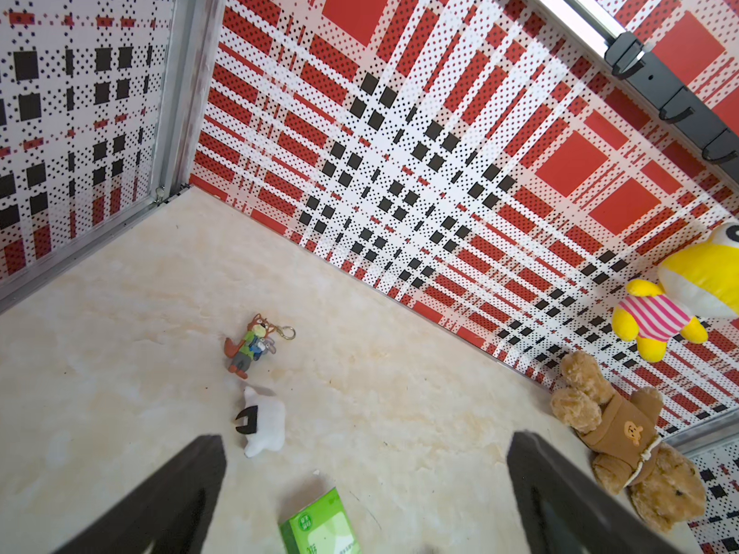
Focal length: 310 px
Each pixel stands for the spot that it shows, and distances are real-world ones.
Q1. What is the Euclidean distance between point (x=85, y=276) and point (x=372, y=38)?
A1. Around 0.432 meters.

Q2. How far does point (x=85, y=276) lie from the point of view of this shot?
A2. Around 0.331 meters.

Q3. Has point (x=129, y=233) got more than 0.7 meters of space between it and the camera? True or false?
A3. False.

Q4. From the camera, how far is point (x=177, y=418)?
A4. Around 0.293 meters.

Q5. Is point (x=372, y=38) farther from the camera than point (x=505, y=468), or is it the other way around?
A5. Point (x=505, y=468).

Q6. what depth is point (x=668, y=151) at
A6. Around 0.438 meters.

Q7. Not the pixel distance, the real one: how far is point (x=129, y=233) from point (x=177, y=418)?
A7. Around 0.240 meters.

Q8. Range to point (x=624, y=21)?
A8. Around 0.359 meters.

